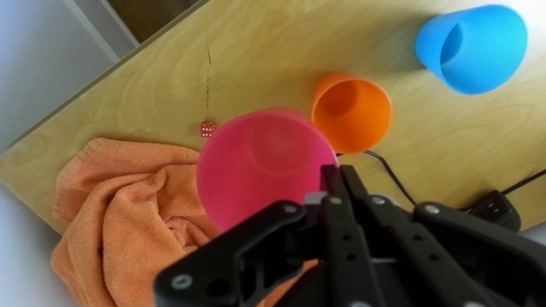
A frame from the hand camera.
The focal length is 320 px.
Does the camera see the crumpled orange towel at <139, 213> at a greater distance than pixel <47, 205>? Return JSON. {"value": false}
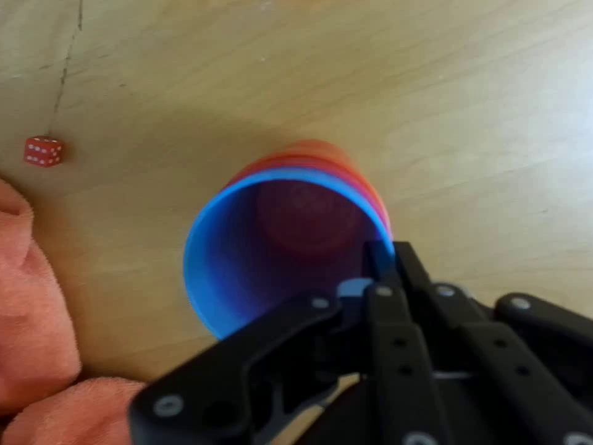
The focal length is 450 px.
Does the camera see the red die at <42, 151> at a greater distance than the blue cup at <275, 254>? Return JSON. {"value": true}
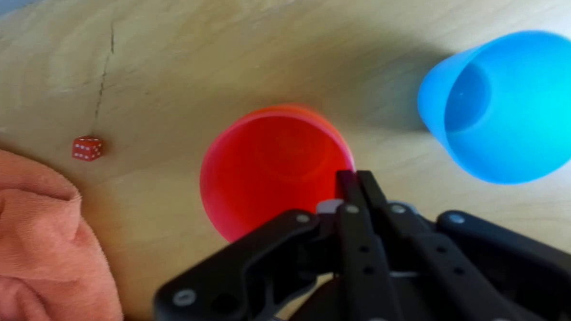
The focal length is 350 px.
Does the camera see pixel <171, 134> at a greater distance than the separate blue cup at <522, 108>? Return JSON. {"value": true}
